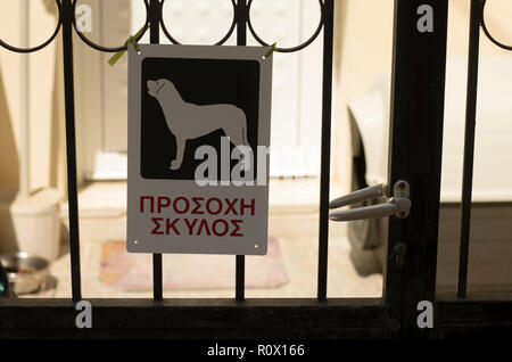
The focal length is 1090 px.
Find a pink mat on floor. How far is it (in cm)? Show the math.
Location: (189, 269)
Opposite edges: (100, 269), (285, 271)
Span in the image = sqrt((285 - 100)^2 + (271 - 269)^2) = 185 px
Actual span ≈ 60.5 cm
Depth = focal length * actual span / span in the image = 1090 * 60.5 / 185 = 356.5 cm
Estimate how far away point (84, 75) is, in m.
4.157
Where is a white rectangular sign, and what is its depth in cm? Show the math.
Location: (199, 149)
Opposite edges: (197, 252), (199, 47)
Span in the image = sqrt((199 - 197)^2 + (252 - 47)^2) = 205 px
Actual span ≈ 30.0 cm
Depth = focal length * actual span / span in the image = 1090 * 30.0 / 205 = 159.5 cm
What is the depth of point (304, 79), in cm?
427.4
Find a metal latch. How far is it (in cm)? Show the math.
Location: (374, 210)
Opposite edges: (329, 214), (409, 197)
Span in the image = sqrt((409 - 329)^2 + (214 - 197)^2) = 82 px
Actual span ≈ 11.8 cm
Depth = focal length * actual span / span in the image = 1090 * 11.8 / 82 = 156.9 cm
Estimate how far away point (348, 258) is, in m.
3.700
